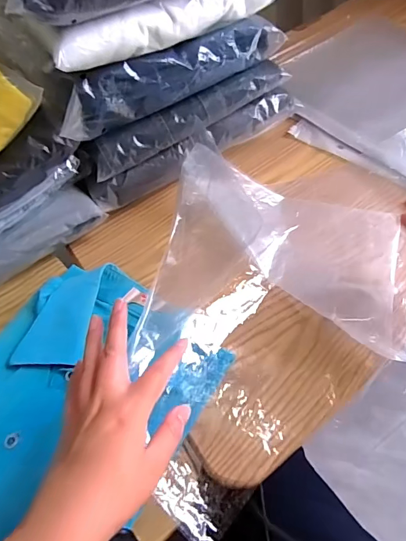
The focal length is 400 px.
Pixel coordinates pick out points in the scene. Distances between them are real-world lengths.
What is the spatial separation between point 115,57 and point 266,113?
0.749ft

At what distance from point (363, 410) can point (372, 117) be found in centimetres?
75.1

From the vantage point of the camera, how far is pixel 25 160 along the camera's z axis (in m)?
0.456

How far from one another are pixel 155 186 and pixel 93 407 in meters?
0.329

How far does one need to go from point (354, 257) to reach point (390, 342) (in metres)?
0.111

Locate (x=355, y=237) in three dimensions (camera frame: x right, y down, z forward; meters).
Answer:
(0.190, -0.042, 0.477)

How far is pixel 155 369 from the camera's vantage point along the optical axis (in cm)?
31.9

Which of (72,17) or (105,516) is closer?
(105,516)

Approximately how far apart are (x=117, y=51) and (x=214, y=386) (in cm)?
35.1

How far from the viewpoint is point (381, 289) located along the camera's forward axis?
0.434m

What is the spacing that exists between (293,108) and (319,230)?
0.193 meters

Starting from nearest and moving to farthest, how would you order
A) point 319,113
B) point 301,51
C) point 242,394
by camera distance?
point 242,394, point 319,113, point 301,51

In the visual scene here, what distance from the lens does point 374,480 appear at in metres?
1.000

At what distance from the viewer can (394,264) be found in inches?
17.56

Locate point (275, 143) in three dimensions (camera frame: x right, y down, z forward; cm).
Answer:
(11.4, -19.8, 60.1)

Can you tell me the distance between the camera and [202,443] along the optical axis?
391mm

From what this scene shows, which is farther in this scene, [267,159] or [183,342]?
[267,159]

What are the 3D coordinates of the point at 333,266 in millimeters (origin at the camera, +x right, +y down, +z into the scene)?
(157, -6, 464)

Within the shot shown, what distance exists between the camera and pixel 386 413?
1.006 m

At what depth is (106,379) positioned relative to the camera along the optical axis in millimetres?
312

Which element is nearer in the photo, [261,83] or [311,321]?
[311,321]

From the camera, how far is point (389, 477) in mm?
998

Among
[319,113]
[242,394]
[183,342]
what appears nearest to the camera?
[183,342]
